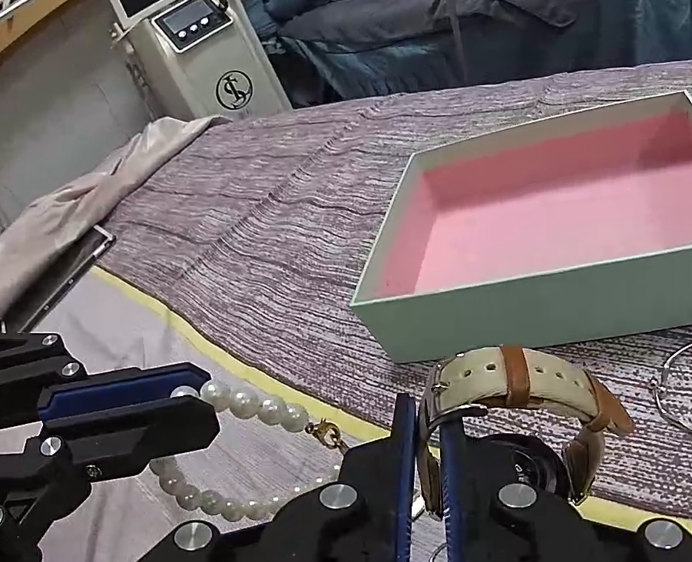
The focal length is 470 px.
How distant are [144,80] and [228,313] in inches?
58.40

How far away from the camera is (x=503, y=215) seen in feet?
0.99

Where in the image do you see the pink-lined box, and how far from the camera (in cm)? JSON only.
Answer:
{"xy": [573, 297], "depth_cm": 18.4}

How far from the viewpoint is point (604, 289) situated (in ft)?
0.57

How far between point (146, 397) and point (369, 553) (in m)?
0.09

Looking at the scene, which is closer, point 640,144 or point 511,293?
point 511,293

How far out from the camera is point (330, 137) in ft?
1.83

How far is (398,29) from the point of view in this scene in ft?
3.65

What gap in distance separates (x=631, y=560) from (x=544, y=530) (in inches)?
0.67

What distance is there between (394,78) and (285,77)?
2.726 ft

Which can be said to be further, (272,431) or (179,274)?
(179,274)

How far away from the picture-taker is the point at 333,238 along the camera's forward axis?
0.39 meters

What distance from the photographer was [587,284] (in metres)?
0.18

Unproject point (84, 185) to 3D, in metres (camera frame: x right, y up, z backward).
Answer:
(-0.527, 0.185, -0.822)

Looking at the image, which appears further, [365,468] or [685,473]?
[685,473]

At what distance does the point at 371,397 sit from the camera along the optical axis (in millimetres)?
250

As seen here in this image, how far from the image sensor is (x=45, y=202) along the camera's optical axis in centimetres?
74.6

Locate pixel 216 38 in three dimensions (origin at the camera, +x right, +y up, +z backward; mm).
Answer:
(-462, 796, -1384)
